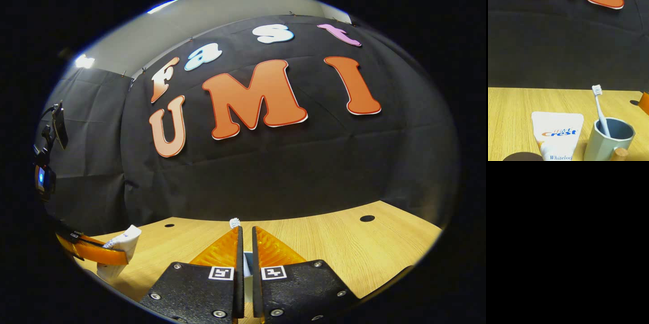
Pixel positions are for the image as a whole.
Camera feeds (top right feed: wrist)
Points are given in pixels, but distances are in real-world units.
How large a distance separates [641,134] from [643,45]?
1.472ft

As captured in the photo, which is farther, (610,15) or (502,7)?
(610,15)

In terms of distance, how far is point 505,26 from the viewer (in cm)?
51.1

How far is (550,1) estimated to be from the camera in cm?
51.0

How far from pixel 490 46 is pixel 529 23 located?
0.542ft

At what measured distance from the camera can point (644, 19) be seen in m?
0.62

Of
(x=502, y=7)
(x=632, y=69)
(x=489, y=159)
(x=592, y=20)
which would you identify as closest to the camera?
(x=489, y=159)

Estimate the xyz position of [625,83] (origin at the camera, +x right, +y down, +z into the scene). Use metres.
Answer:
(0.272, 0.011, 0.755)

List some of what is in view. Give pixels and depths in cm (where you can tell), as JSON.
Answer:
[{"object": "white toothpaste tube", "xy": [557, 138], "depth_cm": 13.1}, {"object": "pale blue cup", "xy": [607, 147], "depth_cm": 25.5}, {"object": "white toothbrush", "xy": [599, 107]}]

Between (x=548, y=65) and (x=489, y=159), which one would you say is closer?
(x=489, y=159)

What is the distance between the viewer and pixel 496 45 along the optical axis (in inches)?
21.03

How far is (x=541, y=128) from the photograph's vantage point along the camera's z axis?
13.9 cm

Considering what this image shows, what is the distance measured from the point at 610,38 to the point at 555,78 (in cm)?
29.0

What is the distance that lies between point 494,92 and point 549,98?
0.712 feet

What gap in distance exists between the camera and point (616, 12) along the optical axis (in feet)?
1.93

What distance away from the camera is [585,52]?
2.111 ft

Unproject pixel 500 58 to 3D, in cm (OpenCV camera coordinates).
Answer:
(-24.8, -9.6, 56.4)

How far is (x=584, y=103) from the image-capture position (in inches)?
24.46
